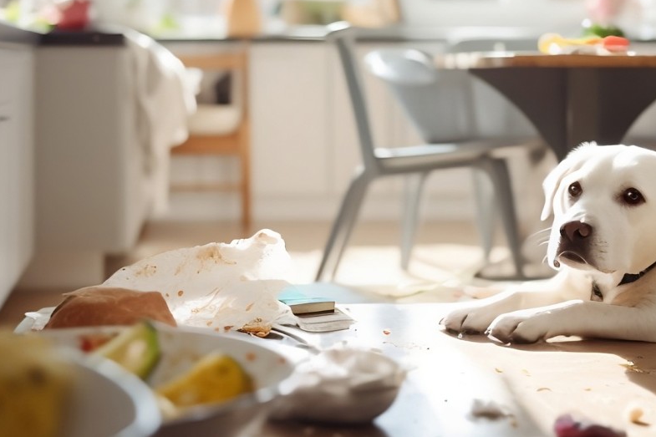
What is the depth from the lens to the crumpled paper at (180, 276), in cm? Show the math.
Opposite edges: (16, 330), (292, 267)
True size parallel to the image plane ~ 30.1 cm
Size in pixels = sqrt((292 - 16)**2 + (330 - 267)**2) = 283 px
Focal length ~ 1210 px
Depth = focal length * true size / size in pixels = 1210 * 30.1 / 283 = 128.7 cm
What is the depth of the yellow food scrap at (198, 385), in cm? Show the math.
Opposite edges: (164, 408), (245, 372)
True size parallel to the image plane ~ 5.1 cm
Size in pixels = sqrt((245 - 164)**2 + (408 - 372)**2) = 89 px
Depth = focal length * true size / size in pixels = 1210 * 5.1 / 89 = 69.3 cm
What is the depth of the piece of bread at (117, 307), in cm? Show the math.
Opposite edges: (45, 324), (176, 322)
True size parallel to the image plane ~ 10.3 cm
Size in pixels = sqrt((176 - 45)**2 + (324 - 322)**2) = 131 px
Depth = focal length * true size / size in pixels = 1210 * 10.3 / 131 = 95.1 cm
